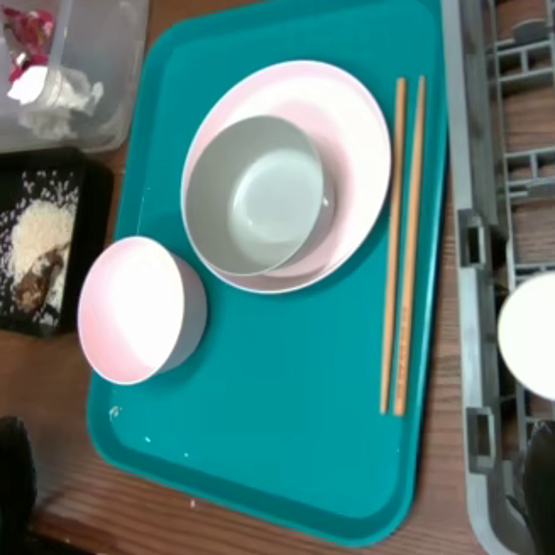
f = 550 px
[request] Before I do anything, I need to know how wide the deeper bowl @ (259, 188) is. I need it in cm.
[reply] 11.5
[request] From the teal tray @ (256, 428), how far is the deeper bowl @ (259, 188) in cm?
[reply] 18.9
